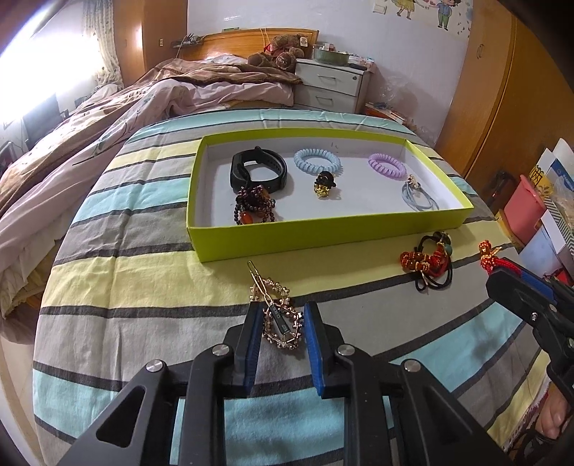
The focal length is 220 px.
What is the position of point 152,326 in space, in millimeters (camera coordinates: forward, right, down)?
(116, -84, 48)

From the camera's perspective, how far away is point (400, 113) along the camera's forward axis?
3.937 ft

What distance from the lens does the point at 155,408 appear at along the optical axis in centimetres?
4.6

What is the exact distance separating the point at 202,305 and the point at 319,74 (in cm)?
131.5

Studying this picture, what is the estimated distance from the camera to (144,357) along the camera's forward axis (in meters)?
0.103

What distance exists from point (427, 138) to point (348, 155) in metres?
1.572

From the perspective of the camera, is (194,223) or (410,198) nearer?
(194,223)

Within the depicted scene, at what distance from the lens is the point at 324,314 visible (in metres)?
0.133

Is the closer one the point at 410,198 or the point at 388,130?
the point at 410,198

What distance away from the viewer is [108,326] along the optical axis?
0.108 metres

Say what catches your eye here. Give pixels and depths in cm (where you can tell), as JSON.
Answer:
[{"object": "black-gold charm", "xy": [325, 185], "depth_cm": 19.3}, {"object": "striped bedspread", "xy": [144, 294], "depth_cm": 12.8}, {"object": "purple coil tie", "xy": [387, 166]}, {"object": "black band", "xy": [257, 169]}, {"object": "blue coil tie", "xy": [318, 162]}, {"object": "grey tie", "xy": [418, 195]}]

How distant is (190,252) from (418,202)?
0.777 ft

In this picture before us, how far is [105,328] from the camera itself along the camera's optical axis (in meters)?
0.106

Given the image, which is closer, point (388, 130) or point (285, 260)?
point (285, 260)

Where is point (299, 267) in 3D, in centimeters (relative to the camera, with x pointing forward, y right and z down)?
(15.3, 1.0, 1.2)

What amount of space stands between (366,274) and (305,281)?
0.153 ft

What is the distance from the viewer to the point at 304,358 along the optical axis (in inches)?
4.55

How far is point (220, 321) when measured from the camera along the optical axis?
12.5cm
